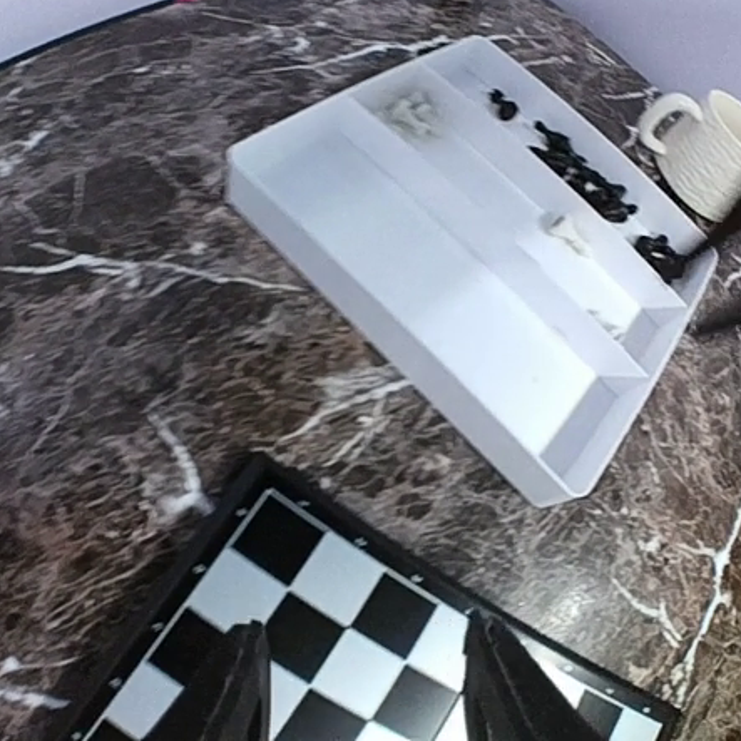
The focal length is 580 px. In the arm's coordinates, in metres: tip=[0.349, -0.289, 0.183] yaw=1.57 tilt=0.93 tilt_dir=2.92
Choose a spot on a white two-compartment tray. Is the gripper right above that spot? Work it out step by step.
White two-compartment tray: pixel (532, 327)
Going straight down, the gripper lands at: (266, 628)
Offset right in the image: about 0.156 m
Offset up in the image: about 0.171 m
Image right, in the arm's axes = (cos(yaw), sin(yaw)) = (cos(1.57), sin(1.57)) = (0.001, 1.000)
Image up, in the arm's axes = (-sin(yaw), cos(yaw)) = (-1.000, 0.001)
Move = offset right * image right + offset up * image up = 0.156 * (0.001, 1.000) + 0.171 * (-1.000, 0.001) = (-0.171, 0.156) m
Target = tip + move = (0.349, -0.289) + (-0.171, 0.156) = (0.178, -0.133) m
Length of the move = sqrt((-0.171)^2 + 0.156^2) = 0.231 m
Lined up (within 0.02 m)? 0.231 >= 0.02, so no
